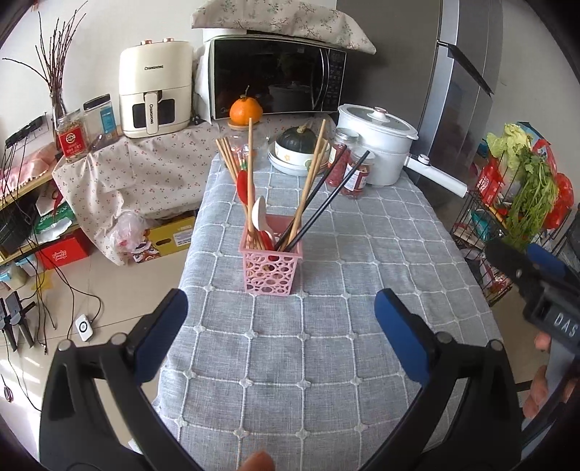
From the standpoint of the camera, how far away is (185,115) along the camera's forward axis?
1.842 feet

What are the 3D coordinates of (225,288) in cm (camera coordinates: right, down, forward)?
(-8.4, 9.2, 32.5)

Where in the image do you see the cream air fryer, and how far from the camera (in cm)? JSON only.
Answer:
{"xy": [156, 98], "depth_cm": 42.3}

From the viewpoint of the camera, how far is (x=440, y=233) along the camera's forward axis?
17.64 inches

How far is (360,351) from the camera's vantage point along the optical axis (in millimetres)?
259

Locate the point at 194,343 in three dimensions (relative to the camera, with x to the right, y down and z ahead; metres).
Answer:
(-0.114, 0.153, 0.252)

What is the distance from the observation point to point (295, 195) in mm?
507

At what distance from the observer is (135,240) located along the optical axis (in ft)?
1.772

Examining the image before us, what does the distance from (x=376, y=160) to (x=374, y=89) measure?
440mm

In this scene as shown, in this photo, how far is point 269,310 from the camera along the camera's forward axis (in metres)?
0.305

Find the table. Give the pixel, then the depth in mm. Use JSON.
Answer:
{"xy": [381, 232], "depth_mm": 443}

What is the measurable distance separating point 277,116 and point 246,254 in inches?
22.26

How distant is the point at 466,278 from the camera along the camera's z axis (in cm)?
34.5

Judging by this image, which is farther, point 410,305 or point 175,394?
point 410,305

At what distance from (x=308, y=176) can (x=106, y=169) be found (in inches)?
22.49

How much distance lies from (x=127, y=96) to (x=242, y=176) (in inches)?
19.99

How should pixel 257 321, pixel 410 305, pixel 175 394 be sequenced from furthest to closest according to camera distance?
pixel 410 305 > pixel 257 321 > pixel 175 394

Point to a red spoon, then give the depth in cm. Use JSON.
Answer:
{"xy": [242, 184], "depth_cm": 26.5}

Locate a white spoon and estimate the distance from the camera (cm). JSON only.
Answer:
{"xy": [259, 214], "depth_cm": 26.0}

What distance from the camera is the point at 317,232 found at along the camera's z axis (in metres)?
0.428

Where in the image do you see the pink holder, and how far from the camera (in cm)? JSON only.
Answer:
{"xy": [271, 266], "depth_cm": 28.6}

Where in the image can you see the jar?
(71, 140)

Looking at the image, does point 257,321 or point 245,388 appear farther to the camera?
point 257,321
